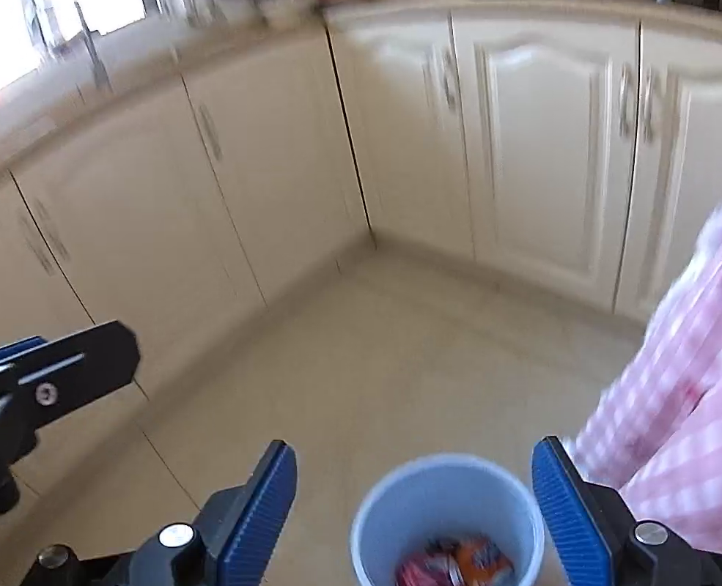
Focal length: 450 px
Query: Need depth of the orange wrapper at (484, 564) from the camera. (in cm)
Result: Around 62.2 cm.
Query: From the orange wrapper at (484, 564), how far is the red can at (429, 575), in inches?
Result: Around 3.8 in.
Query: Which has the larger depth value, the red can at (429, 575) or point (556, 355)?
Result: Point (556, 355).
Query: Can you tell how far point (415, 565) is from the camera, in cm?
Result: Around 62.7 cm.
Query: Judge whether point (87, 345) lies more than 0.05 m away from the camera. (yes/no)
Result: Yes.
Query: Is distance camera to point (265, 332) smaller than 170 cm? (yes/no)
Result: Yes.
